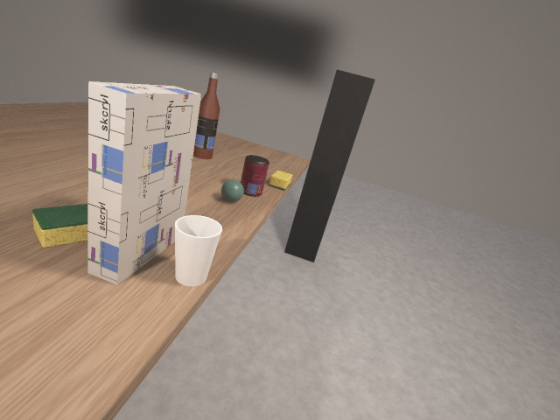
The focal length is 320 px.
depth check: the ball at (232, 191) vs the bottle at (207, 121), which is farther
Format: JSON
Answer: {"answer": "bottle"}
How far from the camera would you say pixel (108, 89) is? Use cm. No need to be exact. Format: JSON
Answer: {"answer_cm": 39}
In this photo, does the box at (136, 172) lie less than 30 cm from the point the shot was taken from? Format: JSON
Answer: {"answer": false}
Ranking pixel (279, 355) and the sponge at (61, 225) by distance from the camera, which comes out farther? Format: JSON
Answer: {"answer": "pixel (279, 355)"}
